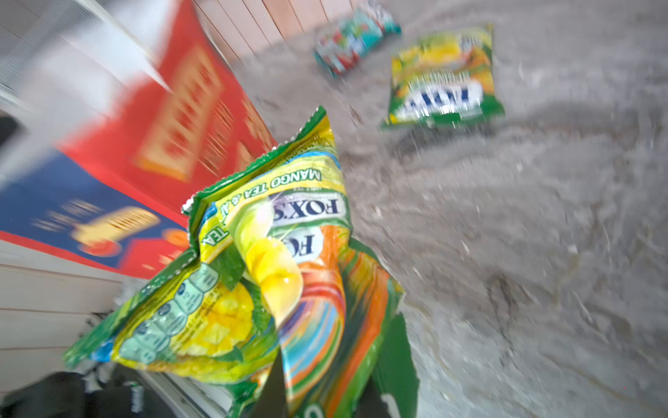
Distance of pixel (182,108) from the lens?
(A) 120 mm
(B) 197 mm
B
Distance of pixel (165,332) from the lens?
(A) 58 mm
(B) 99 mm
B
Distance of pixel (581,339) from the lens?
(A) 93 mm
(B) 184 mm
B
